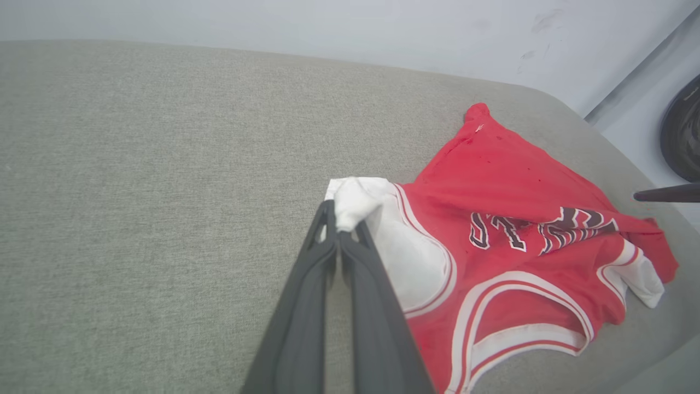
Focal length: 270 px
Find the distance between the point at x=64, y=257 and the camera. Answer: 168 millimetres
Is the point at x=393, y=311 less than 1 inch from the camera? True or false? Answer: false
